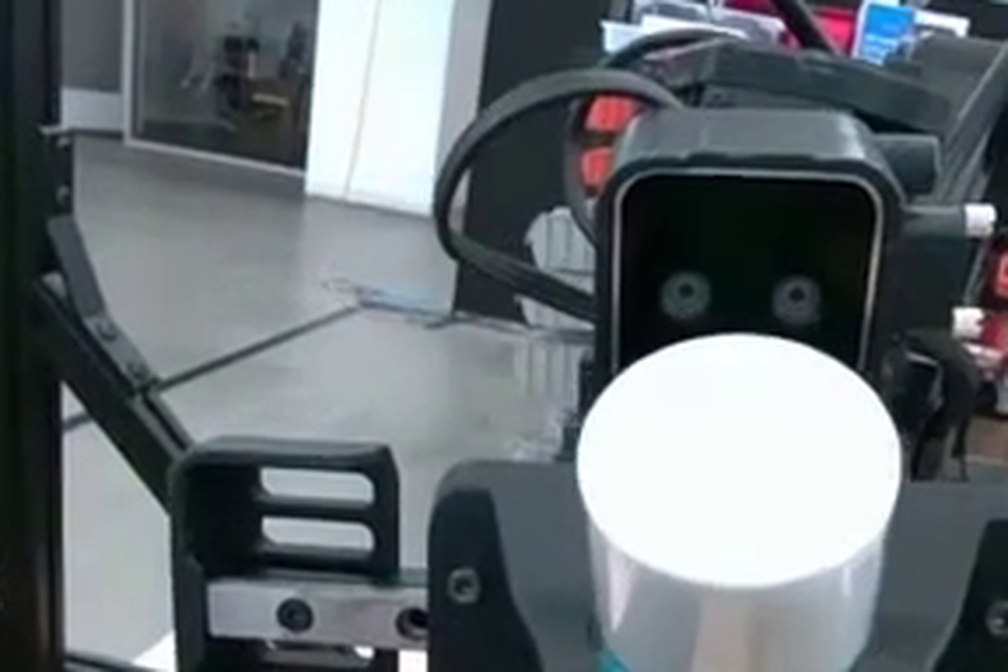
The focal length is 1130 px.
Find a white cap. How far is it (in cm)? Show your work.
Position in the image: (736, 432)
Opposite edges: (589, 523), (887, 523)
Apparent size = 887 − 589 = 298 px
Physical size ≈ 2.0 cm
Distance from the camera = focal length × physical size / apparent size = 1130 × 2.0 / 298 = 7.6 cm
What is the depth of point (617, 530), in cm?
7.6
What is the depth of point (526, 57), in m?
4.654
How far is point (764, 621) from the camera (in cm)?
7.6
